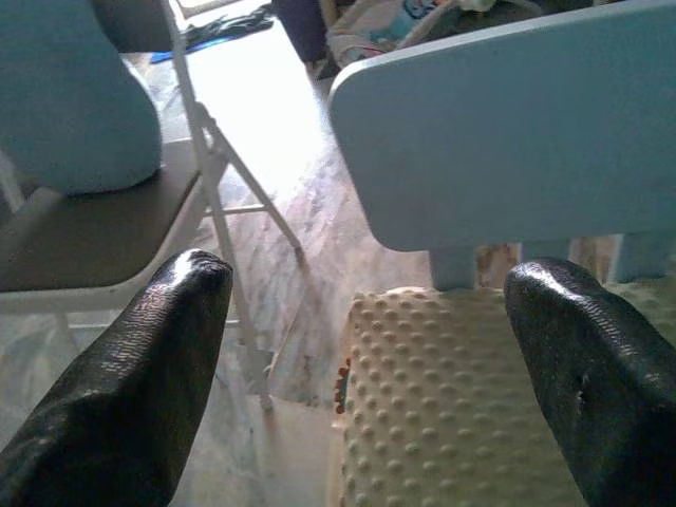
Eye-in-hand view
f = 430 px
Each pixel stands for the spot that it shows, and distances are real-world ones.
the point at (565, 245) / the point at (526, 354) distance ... 35.2 cm
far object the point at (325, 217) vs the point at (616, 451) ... the point at (325, 217)
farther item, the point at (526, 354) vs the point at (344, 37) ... the point at (344, 37)
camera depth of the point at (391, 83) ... 31.5 cm
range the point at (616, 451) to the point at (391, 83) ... 29.5 cm
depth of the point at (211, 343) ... 8.7 cm
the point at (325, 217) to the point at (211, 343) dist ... 105.1 cm
